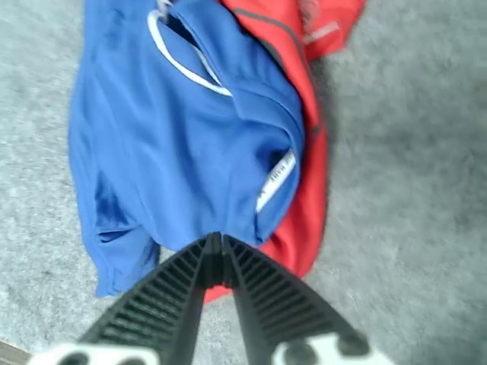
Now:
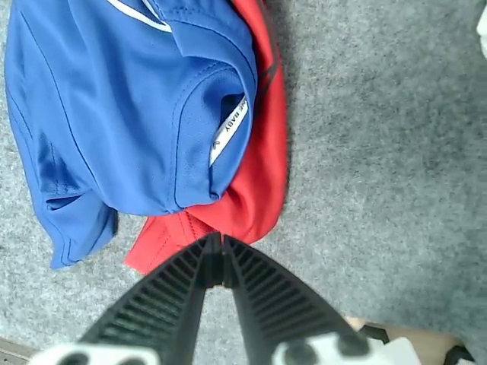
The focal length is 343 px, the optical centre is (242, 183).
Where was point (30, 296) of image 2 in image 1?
[71, 321]
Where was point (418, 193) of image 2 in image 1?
[449, 246]
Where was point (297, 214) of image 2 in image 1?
[331, 258]
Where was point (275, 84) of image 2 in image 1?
[319, 142]
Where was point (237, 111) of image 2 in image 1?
[283, 164]
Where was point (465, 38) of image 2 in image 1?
out of view
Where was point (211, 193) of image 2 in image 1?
[256, 238]
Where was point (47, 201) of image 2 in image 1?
[99, 234]
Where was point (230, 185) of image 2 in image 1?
[273, 232]
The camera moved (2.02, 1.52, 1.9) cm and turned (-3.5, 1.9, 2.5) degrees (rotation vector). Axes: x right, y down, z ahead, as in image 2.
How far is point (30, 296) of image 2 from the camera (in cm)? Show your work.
Match in image 1: (71, 321)
Lens distortion: small
Corrected for the turn = (71, 321) rotated by (3.5, -1.9, -2.5) degrees = (66, 307)
Shift in x = 66 - 30 = 36 px
Pixels from centre = 66 - 242 = -176 px
Depth = (focal length * move right - pixels from centre * move ahead) / shift = (343 * 2.02 - (-176) * 1.9) / 36 = (692.86 - (-334.4)) / 36 = 1027.26 / 36 = 28.5 cm
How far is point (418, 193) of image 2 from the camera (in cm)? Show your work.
Match in image 1: (449, 246)
Lens distortion: small
Corrected for the turn = (449, 246) rotated by (3.5, -1.9, -2.5) degrees = (434, 215)
Shift in y = 215 - 193 = 22 px
Pixels from centre = 215 - 183 = 32 px
Depth = (focal length * move down - pixels from centre * move ahead) / shift = (343 * 1.52 - 32 * 1.9) / 22 = (521.36 - 60.8) / 22 = 460.56 / 22 = 20.9 cm
